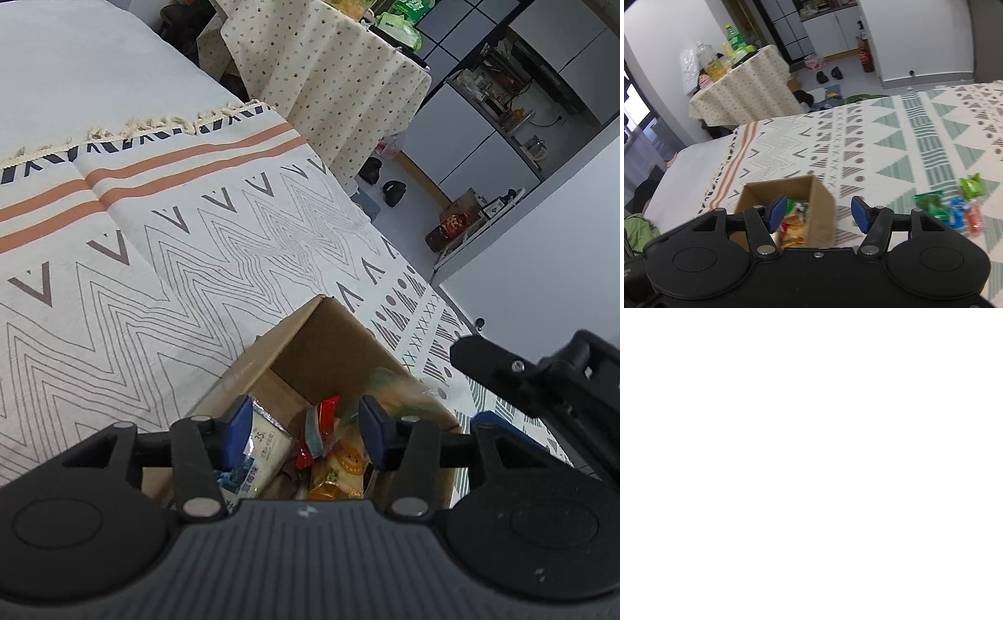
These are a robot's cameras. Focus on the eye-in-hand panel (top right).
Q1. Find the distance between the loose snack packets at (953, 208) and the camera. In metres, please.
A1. 0.204 metres.

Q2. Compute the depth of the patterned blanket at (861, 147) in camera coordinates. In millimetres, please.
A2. 404 millimetres.

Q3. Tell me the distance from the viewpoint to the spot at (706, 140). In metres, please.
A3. 1.433 metres.

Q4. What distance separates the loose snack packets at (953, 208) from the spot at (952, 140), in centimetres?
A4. 18.0 centimetres.

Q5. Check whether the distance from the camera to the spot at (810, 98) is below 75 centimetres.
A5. No.

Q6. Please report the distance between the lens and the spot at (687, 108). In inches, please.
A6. 49.8 inches.

